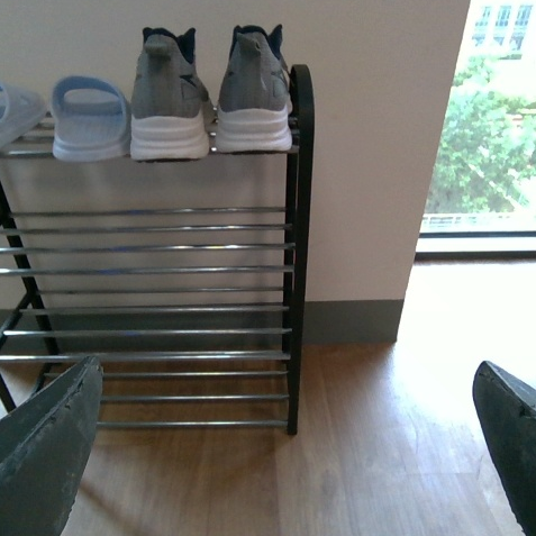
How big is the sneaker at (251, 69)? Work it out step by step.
Physical size ≈ 13.2 cm
Edge pixels: (250, 26), (254, 149)
Size in pixels = √((254 - 250)² + (149 - 26)²) = 123 px
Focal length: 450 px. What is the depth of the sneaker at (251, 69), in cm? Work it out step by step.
Depth = focal length × physical size / size in pixels = 450 × 13.2 / 123 = 48.3 cm
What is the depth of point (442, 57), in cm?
65.4
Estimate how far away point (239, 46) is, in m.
0.48
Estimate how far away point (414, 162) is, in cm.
74.4
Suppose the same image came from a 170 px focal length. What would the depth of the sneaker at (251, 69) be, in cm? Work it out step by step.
Depth = focal length × physical size / size in pixels = 170 × 13.2 / 123 = 18.2 cm
